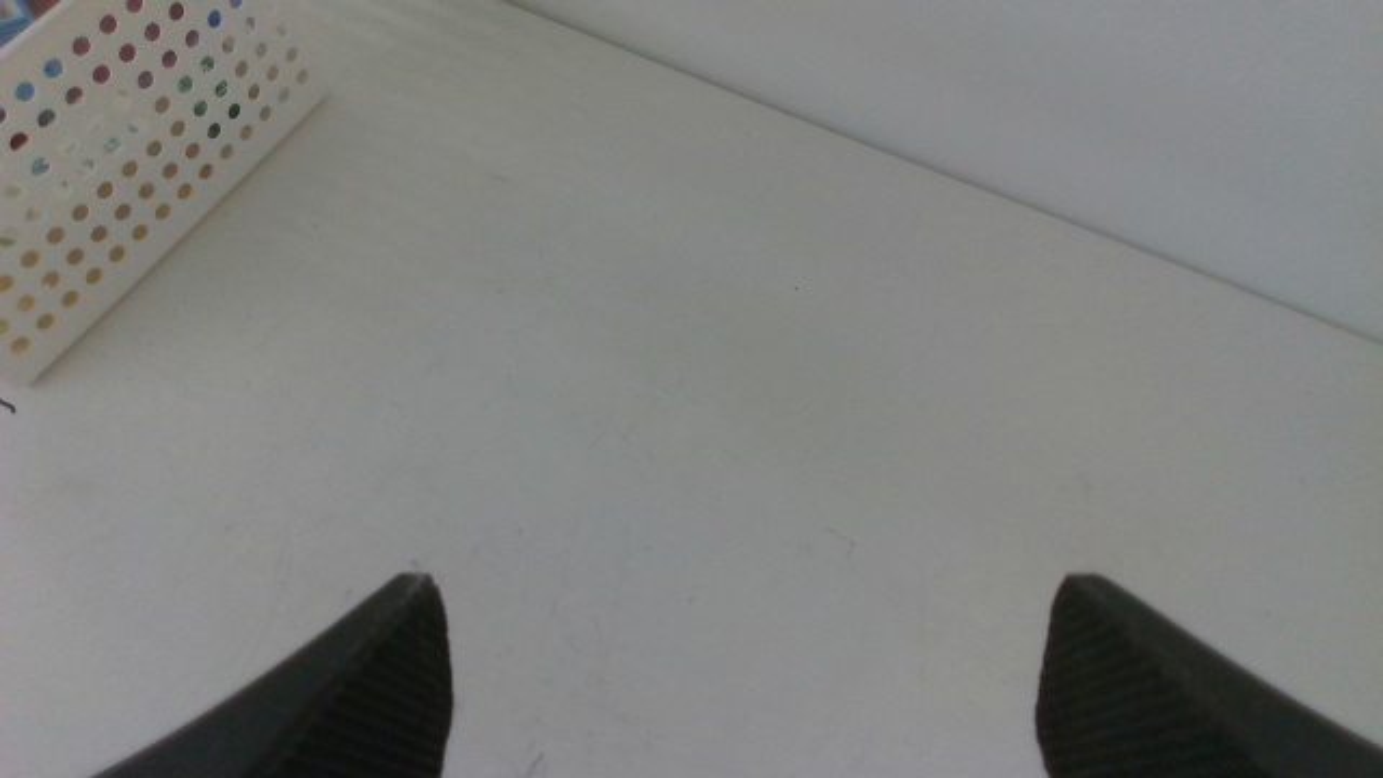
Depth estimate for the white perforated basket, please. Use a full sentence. The white perforated basket sits 46.1 centimeters from the camera.
